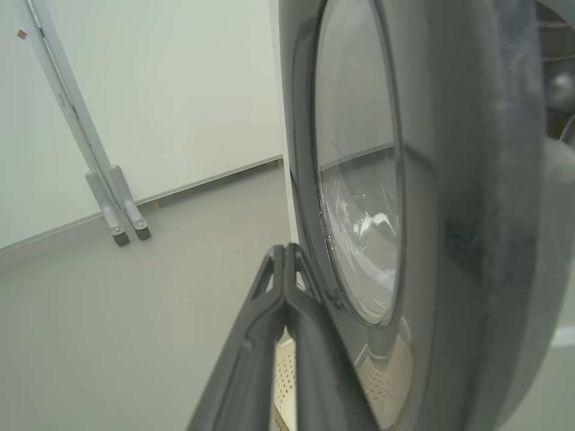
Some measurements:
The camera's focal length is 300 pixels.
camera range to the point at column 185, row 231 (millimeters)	1061
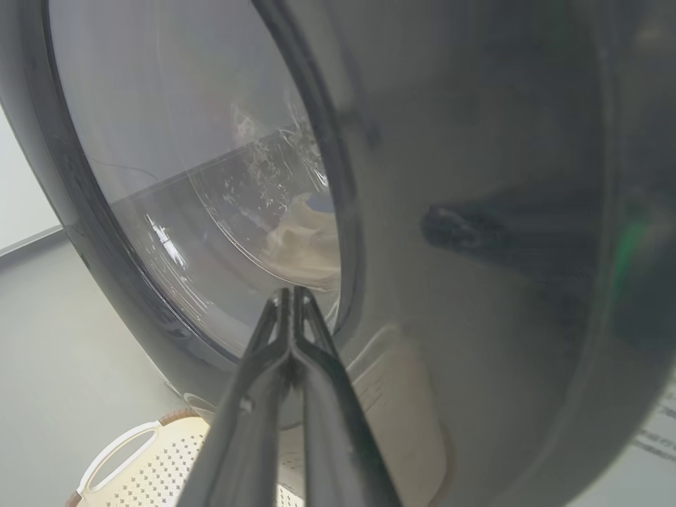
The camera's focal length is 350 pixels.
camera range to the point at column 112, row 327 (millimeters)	739
